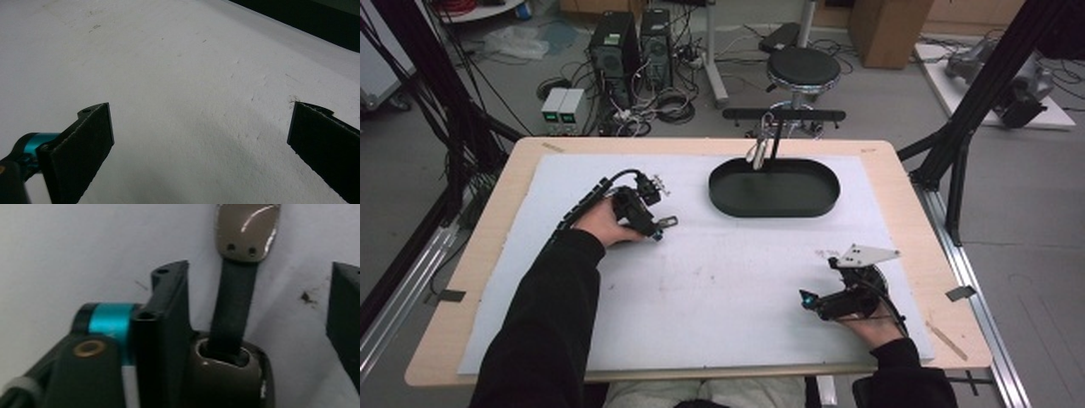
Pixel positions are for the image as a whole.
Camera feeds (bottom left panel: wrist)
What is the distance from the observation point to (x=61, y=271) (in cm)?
12.7

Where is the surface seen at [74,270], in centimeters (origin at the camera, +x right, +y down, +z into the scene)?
(-3.7, -1.3, 12.6)

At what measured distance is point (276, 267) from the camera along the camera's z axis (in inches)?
4.43

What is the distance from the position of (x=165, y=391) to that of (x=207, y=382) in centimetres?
2.7

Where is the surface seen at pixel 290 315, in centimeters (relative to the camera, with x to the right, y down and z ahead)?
(3.8, 0.3, 11.3)

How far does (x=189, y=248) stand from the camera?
4.64 inches

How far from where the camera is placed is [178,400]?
0.330ft

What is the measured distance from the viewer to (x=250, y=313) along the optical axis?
0.115 m

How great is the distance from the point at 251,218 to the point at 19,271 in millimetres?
86

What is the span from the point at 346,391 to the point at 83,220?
0.110m

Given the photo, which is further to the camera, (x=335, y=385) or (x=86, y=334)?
(x=335, y=385)

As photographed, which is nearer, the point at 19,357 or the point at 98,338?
the point at 98,338

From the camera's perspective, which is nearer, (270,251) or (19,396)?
(19,396)

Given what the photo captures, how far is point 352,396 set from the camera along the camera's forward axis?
0.110 meters

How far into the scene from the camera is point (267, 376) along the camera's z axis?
0.101 meters

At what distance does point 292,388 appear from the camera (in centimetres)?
11.4

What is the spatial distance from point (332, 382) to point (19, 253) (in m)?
0.120
